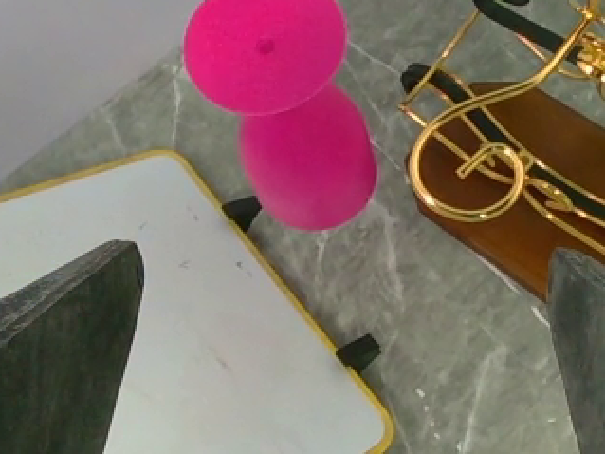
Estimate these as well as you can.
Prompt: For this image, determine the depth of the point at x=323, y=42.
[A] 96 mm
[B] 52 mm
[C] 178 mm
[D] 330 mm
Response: [D] 330 mm

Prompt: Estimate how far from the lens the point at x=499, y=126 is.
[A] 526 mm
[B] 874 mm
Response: [A] 526 mm

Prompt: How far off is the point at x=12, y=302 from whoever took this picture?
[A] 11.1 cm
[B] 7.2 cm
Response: [A] 11.1 cm

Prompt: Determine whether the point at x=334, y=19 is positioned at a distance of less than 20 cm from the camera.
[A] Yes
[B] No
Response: [B] No

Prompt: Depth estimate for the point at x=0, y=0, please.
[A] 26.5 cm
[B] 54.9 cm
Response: [B] 54.9 cm

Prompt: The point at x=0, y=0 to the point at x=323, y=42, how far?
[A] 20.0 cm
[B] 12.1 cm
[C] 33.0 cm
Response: [C] 33.0 cm

